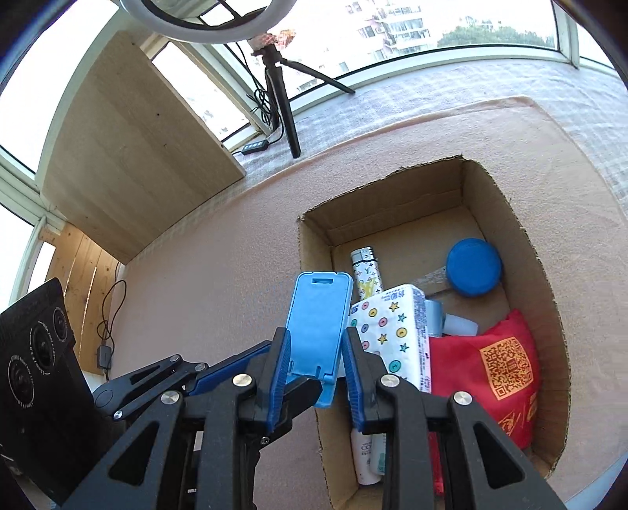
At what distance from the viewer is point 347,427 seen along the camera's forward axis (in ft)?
0.538

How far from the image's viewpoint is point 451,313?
0.179 metres

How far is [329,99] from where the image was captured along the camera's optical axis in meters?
0.398

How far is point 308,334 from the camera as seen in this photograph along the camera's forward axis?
0.129 meters

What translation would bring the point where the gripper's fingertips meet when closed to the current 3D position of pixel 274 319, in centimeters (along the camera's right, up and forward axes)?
(-4.6, -1.5, 13.5)

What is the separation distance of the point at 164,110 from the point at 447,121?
442 mm

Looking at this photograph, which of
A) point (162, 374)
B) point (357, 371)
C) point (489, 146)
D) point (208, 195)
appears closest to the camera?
point (357, 371)

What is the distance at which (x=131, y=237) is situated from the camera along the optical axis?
0.514 metres

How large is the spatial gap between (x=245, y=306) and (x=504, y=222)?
0.289 metres

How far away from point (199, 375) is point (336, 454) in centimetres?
11.3

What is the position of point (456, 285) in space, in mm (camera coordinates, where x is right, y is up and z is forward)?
(112, -10, 169)

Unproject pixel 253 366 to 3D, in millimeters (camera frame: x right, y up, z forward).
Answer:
(-25, -38, 90)

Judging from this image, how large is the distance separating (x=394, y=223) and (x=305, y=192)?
14.2cm

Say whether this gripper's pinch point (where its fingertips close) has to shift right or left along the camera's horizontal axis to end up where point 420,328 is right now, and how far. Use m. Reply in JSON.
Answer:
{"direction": "right", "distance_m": 0.065}

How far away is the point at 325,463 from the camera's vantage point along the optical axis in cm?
12.5

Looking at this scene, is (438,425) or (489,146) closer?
(438,425)

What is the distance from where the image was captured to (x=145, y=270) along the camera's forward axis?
0.498 meters

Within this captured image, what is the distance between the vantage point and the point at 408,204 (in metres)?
0.207

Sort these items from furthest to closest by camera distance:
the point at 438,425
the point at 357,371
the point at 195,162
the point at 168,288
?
the point at 168,288, the point at 195,162, the point at 357,371, the point at 438,425

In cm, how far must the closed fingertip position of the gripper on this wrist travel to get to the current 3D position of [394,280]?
11.3

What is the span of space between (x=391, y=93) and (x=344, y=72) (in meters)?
0.127

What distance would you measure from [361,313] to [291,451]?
165mm

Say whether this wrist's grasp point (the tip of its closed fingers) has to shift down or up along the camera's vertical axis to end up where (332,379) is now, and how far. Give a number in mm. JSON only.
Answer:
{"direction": "down", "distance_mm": 18}

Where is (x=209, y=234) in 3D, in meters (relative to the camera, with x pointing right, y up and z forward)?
(-0.185, 0.067, 0.393)

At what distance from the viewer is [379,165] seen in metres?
0.275

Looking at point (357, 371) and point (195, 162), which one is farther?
point (195, 162)

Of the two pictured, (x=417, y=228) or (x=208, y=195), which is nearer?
(x=417, y=228)
